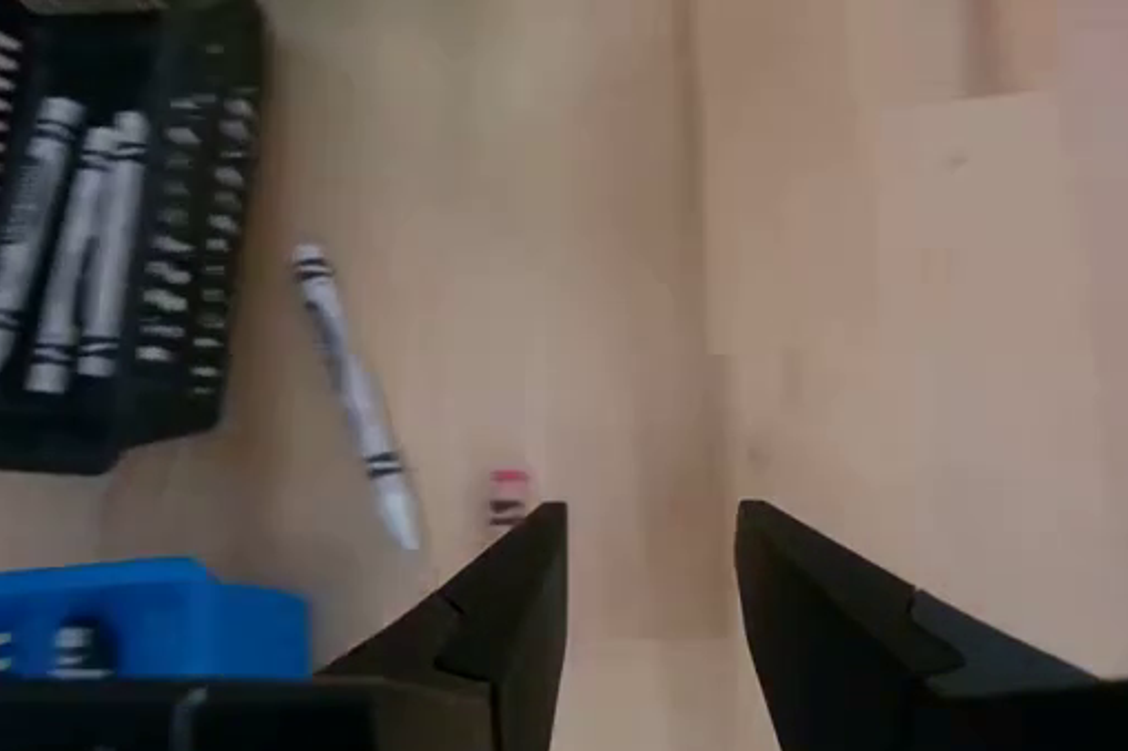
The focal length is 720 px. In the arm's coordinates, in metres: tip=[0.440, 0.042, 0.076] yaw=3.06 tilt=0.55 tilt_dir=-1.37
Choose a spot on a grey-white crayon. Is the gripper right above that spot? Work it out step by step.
Grey-white crayon: pixel (60, 111)
Spot straight below the gripper: (681, 526)
Offset right in the picture ≈ -0.188 m
Offset up in the picture ≈ 0.125 m
Picture right, in the arm's axes = (cos(yaw), sin(yaw)) = (cos(3.06), sin(3.06)) = (-0.997, 0.082)
Picture up, in the arm's axes = (-sin(yaw), cos(yaw)) = (-0.082, -0.997)
Move = offset right · picture right + offset up · picture up = -0.188 · (-0.997, 0.082) + 0.125 · (-0.082, -0.997) = (0.177, -0.140) m
Target = tip + move = (0.440, 0.042) + (0.177, -0.140) = (0.617, -0.098) m
Length of the move = √(0.177² + (-0.140)²) = 0.226 m
Lined up (within 0.02 m)? 0.226 ≥ 0.02, so no
